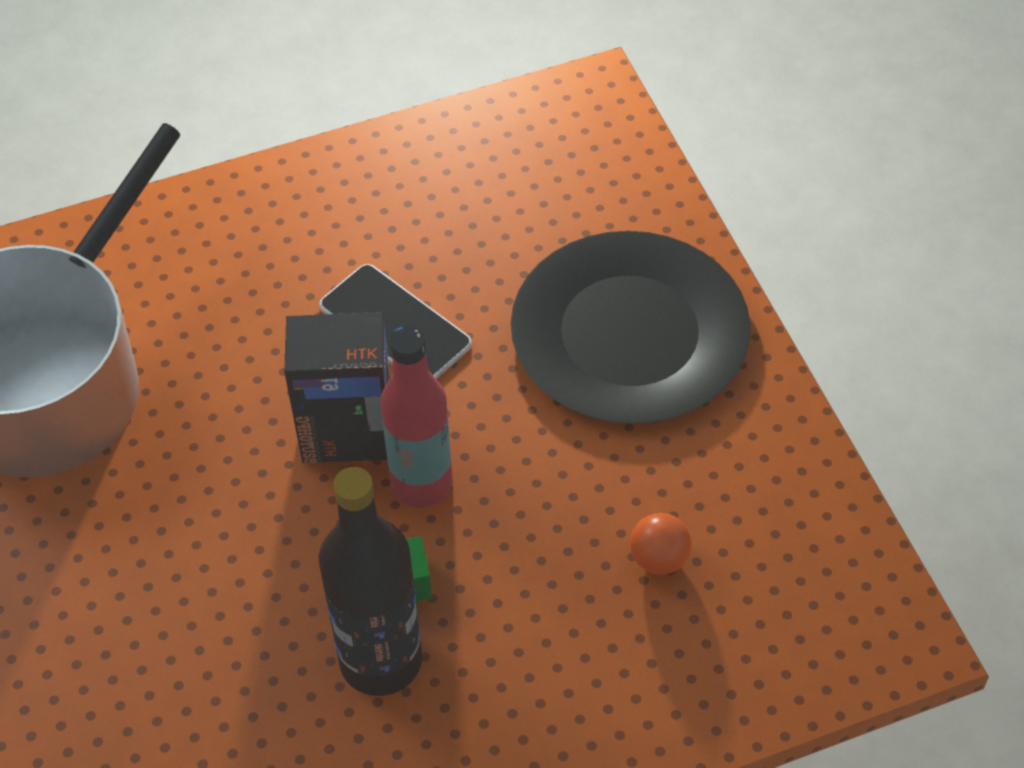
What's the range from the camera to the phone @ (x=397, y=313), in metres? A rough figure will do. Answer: 1.9 m
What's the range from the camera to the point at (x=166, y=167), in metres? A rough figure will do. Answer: 2.9 m
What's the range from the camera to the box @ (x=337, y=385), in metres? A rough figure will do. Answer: 1.7 m
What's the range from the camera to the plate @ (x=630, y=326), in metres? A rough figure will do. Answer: 1.9 m
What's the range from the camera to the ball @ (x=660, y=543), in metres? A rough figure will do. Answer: 1.7 m
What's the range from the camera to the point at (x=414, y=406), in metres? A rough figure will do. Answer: 1.7 m
